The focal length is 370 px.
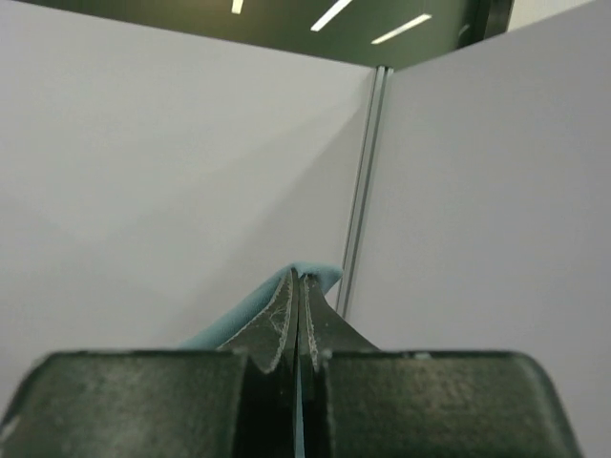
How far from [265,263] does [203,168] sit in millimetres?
248

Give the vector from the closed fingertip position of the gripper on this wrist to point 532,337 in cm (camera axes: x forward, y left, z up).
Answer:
(30.6, -28.3, -11.1)

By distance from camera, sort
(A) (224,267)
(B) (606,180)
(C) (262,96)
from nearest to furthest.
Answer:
(B) (606,180) → (C) (262,96) → (A) (224,267)

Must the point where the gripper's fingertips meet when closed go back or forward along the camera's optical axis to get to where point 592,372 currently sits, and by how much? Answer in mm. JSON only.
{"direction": "forward", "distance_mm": 240}

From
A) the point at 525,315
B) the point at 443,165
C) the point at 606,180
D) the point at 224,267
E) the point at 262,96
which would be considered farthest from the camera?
the point at 224,267

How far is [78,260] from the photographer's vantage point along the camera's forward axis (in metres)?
0.74

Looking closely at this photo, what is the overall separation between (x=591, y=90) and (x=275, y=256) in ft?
2.03

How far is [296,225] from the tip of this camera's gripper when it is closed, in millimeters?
696

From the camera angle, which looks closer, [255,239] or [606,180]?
[606,180]

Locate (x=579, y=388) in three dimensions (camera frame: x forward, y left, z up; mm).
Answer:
(400, -299, -172)

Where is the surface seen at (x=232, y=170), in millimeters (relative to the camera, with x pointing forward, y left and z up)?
(781, 149, 125)

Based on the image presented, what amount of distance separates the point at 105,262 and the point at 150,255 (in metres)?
0.09

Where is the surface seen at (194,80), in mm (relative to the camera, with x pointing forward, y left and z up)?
(724, 214, 291)

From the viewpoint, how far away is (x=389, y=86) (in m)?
0.82

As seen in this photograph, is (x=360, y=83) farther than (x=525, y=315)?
Yes

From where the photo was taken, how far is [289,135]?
2.609ft

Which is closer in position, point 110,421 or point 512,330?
point 110,421

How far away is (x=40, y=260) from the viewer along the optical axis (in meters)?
0.72

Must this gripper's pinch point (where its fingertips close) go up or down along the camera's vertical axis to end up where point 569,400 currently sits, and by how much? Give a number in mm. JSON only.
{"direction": "down", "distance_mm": 167}

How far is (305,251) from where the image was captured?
86.3 centimetres

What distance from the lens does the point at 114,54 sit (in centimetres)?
67.9

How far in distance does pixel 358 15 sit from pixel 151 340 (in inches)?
64.17

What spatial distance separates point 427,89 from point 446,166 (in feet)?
0.56

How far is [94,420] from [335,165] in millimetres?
826

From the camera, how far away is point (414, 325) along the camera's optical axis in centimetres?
66.9

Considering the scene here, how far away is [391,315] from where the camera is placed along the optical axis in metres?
0.74

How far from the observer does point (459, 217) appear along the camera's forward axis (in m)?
0.59
